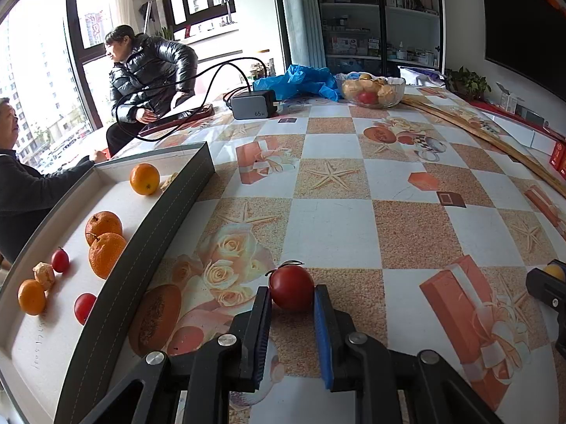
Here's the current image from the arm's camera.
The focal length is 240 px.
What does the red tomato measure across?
2 cm.

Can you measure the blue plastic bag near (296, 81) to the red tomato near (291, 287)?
39 cm.

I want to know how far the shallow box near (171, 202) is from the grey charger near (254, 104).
24 cm.

